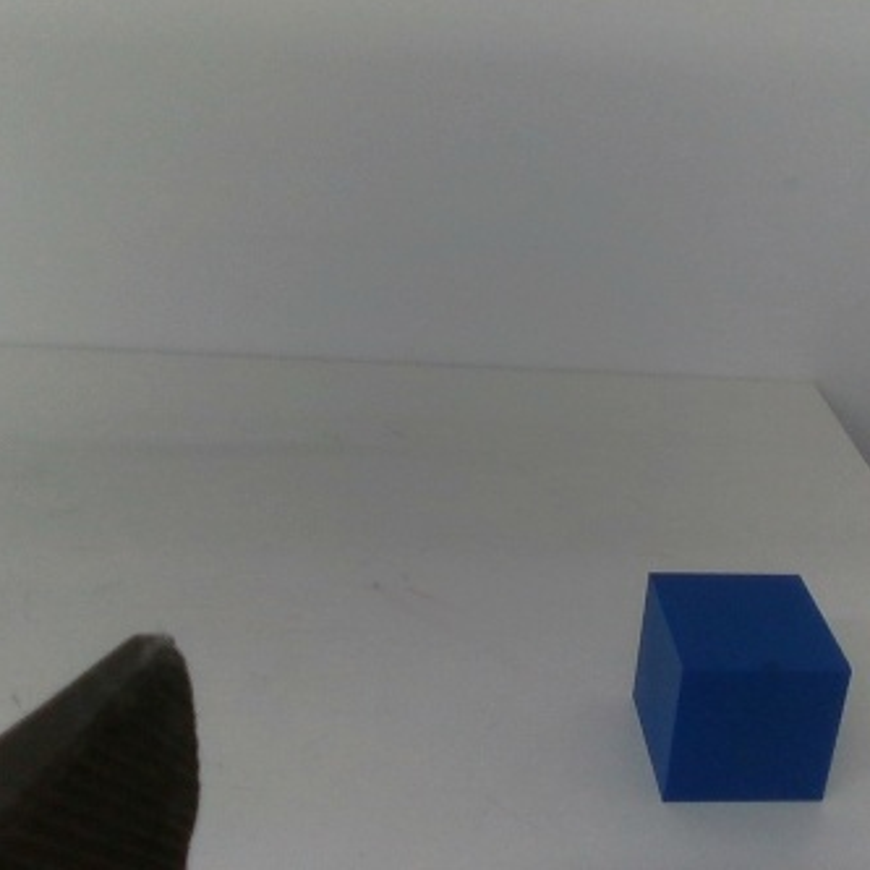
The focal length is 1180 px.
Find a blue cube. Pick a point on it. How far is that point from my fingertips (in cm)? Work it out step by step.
Where the fingertips would meet: at (552, 724), depth ≈ 11.9 cm
Blue cube: at (738, 691), depth ≈ 33.5 cm
Ahead = object depth - fingertip depth = 33.5 - 11.9 = 21.6 cm
Right of the fingertips ≈ 6.6 cm
Down from the fingertips ≈ 4.9 cm
Total distance = √(ahead² + right² + down²) = √(21.6² + 6.6² + 4.9²) = 23.1 cm
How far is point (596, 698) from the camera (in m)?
0.40
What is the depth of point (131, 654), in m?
0.11
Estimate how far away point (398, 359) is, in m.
0.66
